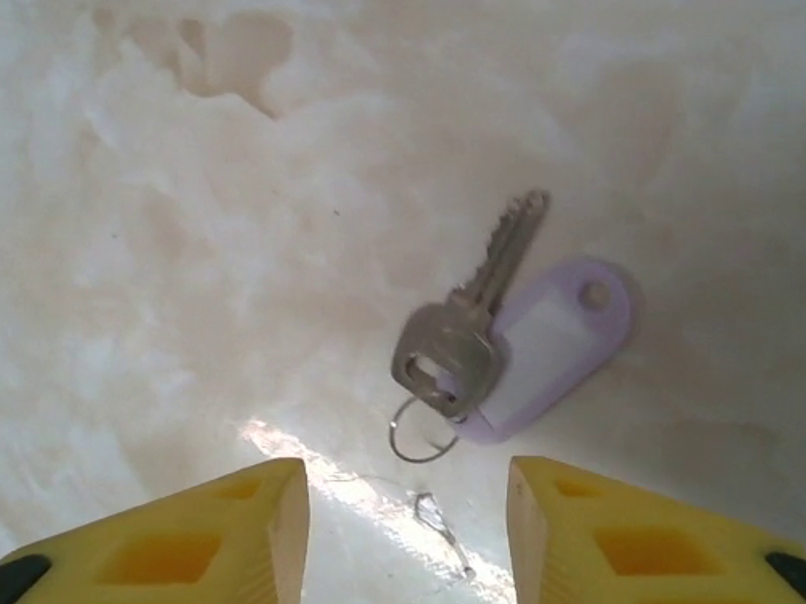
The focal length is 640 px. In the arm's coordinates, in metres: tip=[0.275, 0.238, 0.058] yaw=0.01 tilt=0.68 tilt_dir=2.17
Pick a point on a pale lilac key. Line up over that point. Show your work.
Pale lilac key: at (559, 330)
Spot straight below the gripper: (499, 429)
Error right in the image ≈ 0.013 m
Error up in the image ≈ 0.022 m
Image right, in the arm's axes = (cos(yaw), sin(yaw)) = (cos(0.01), sin(0.01)) = (1.000, 0.010)
Image up, in the arm's axes = (-sin(yaw), cos(yaw)) = (-0.010, 1.000)
Move = error right × image right + error up × image up = 0.013 × (1.000, 0.010) + 0.022 × (-0.010, 1.000) = (0.013, 0.022) m
New position = tip + move = (0.275, 0.238) + (0.013, 0.022) = (0.288, 0.260) m
Length of the move = √(0.013² + 0.022²) = 0.026 m
Lined up before the move (within 0.02 m)? 0.026 ≥ 0.02, so no
